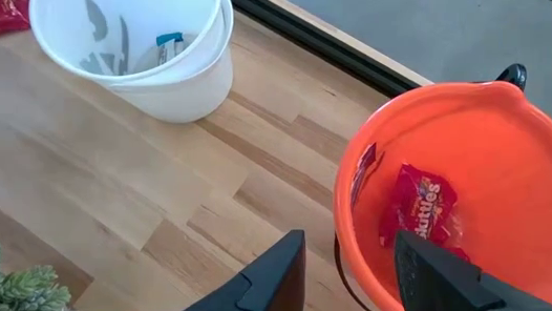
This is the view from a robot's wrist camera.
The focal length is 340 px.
Input: Going sideways from the left border of the picture to the red packet at <424, 197>, would the path cross the potted green spiky plant's horizontal position?
Output: yes
Input: With the camera held level facing north, which way from centre lies the potted green spiky plant, west or east?
Output: west
Input: If you swept your eyes up from the bottom edge of the picture, which of the red packet at <424, 197> or the potted green spiky plant would you come to first?
Output: the potted green spiky plant
